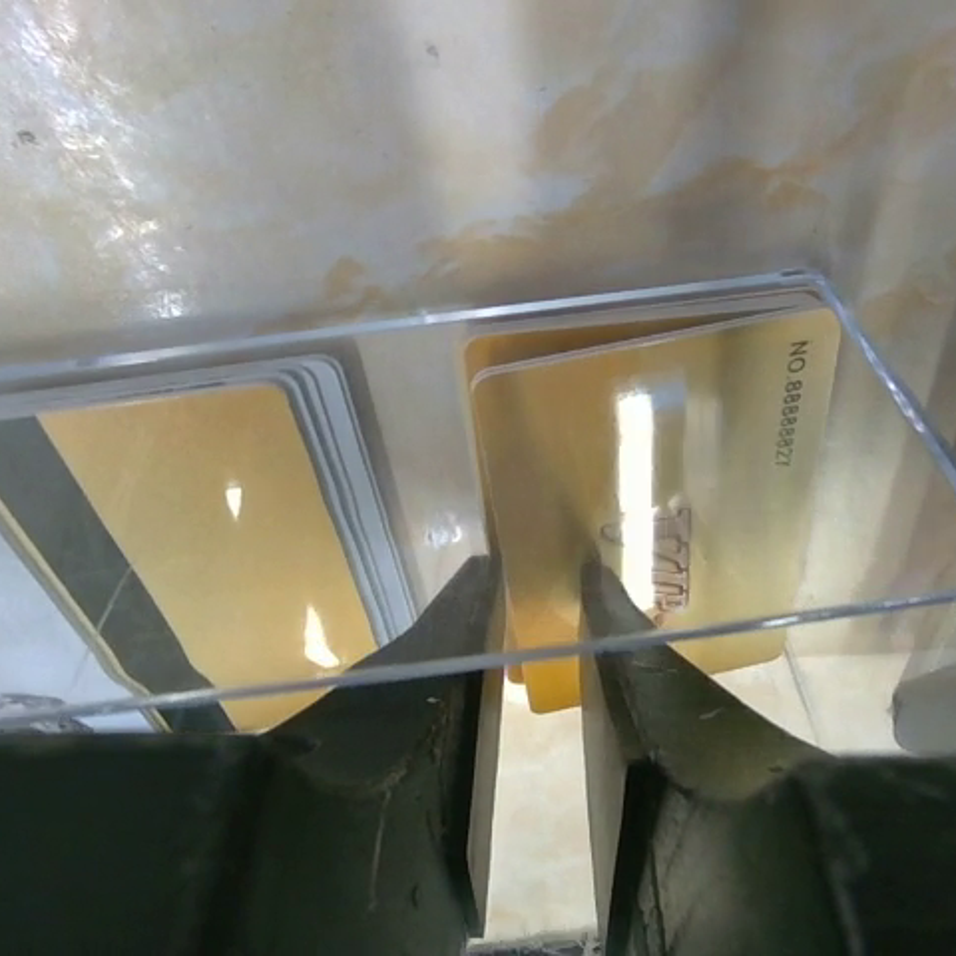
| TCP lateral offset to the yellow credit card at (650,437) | Right: 1.7 cm |
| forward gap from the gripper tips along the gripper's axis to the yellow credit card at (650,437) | 1.0 cm |
